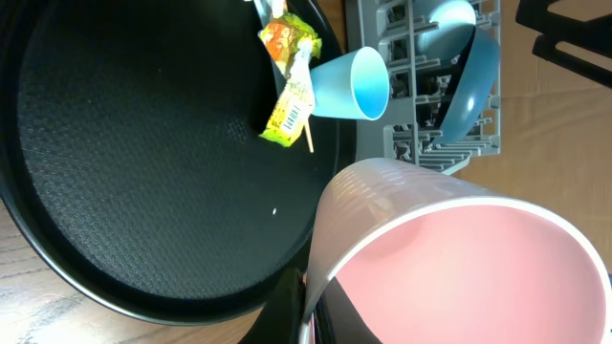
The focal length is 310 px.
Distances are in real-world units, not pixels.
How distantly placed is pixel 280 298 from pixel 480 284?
3.58 inches

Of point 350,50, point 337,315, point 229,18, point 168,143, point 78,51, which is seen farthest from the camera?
point 350,50

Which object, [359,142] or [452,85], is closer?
[359,142]

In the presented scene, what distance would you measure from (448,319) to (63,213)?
23.9 cm

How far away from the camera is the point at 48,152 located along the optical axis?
0.655 ft

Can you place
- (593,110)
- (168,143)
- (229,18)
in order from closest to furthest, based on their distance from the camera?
(168,143), (229,18), (593,110)

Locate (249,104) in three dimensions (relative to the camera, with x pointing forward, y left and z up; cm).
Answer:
(31.7, 6.1, 6.9)

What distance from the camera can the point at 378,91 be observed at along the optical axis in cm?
36.4

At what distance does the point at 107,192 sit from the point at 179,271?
9.1 cm

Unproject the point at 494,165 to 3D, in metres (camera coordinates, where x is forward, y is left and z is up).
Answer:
(0.796, -0.481, 0.017)

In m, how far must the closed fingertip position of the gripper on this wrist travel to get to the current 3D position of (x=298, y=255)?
0.289

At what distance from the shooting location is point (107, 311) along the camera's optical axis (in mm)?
232

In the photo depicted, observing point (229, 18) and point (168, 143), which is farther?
point (229, 18)

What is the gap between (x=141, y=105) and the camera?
9.47 inches

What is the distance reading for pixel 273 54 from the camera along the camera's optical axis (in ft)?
1.004

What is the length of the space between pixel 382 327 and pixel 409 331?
0.011 meters

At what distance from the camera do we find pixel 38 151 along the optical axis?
196mm

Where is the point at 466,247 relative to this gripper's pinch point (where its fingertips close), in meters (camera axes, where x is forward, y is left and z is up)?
(0.032, -0.066, 0.003)

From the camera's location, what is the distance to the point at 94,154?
21.9 cm

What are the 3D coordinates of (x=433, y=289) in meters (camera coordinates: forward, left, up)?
(0.135, -0.055, -0.051)

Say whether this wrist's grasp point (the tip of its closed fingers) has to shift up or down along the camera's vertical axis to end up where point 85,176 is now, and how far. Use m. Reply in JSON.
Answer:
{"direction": "up", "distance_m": 0.031}

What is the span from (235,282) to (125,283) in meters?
0.105

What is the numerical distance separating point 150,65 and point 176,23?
45mm

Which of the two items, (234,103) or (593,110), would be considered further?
(593,110)

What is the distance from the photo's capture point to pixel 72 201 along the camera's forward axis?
0.690 feet

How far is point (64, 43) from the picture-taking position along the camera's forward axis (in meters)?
0.203

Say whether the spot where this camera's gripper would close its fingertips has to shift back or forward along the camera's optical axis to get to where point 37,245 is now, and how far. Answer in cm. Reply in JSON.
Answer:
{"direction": "forward", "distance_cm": 8.8}
